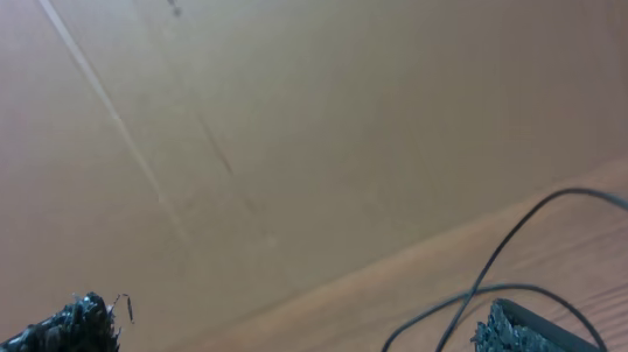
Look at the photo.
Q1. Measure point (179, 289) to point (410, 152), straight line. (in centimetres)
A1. 49.1cm

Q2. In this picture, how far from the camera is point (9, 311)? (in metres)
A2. 0.741m

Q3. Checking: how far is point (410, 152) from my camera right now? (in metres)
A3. 0.622m

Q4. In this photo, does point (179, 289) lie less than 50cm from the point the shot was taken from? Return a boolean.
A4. false

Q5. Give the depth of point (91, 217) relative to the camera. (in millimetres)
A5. 687mm

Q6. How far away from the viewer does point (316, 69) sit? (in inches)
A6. 23.8in

